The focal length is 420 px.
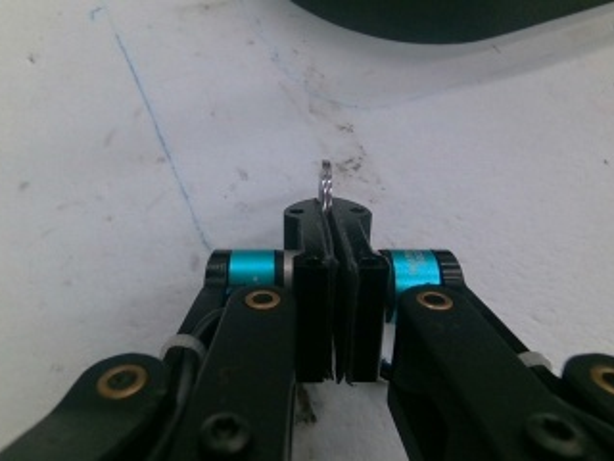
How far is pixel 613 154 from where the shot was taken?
156 millimetres

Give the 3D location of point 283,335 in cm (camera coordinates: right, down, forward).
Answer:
(-0.4, 1.6, 6.4)

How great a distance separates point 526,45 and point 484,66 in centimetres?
2.7

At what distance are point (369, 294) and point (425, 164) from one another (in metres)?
0.08

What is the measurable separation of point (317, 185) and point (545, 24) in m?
0.14

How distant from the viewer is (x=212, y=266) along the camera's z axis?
0.281 ft

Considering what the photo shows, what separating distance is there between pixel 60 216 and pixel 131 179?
0.077ft

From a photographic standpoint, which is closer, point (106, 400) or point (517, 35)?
point (106, 400)

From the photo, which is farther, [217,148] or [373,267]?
[217,148]

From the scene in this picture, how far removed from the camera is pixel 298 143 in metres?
0.14

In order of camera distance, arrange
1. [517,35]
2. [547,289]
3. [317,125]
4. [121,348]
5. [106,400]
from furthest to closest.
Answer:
[517,35] → [317,125] → [547,289] → [121,348] → [106,400]

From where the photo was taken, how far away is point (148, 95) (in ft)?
0.49

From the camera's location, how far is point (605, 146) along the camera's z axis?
0.518ft

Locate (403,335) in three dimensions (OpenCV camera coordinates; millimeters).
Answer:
(17, 18, 73)

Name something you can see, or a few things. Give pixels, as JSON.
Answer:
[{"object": "small silver metal ring", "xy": [325, 183]}]

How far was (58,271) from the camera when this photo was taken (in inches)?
4.46

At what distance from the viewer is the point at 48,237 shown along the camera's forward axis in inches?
4.65

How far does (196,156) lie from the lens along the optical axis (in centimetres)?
13.7
